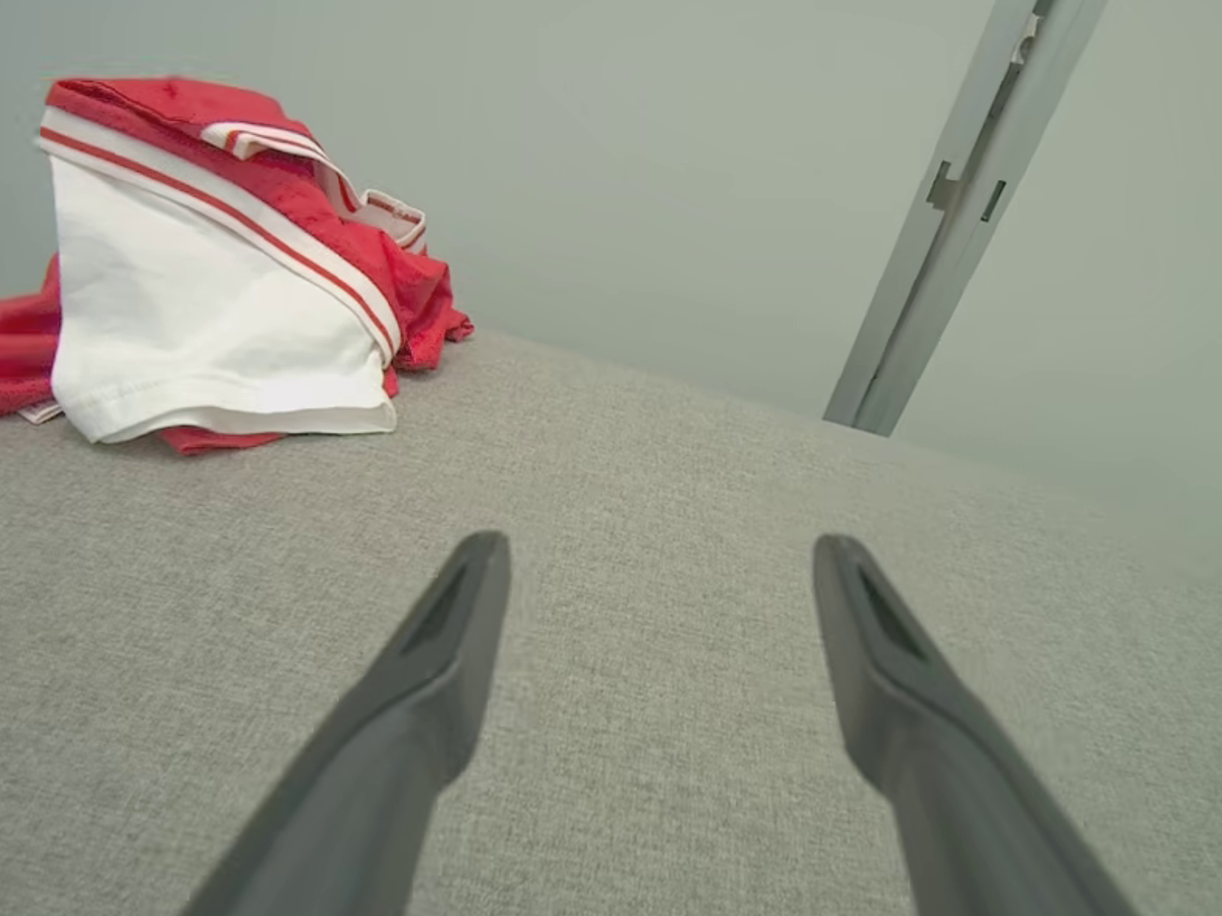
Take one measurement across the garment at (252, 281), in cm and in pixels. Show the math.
True size ~ 19.9 cm
Edges: (59, 242), (470, 326)
Size in pixels = sqrt((470 - 59)**2 + (326 - 242)**2) = 419 px
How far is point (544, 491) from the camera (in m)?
0.312
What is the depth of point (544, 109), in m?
0.638
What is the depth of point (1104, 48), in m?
0.589
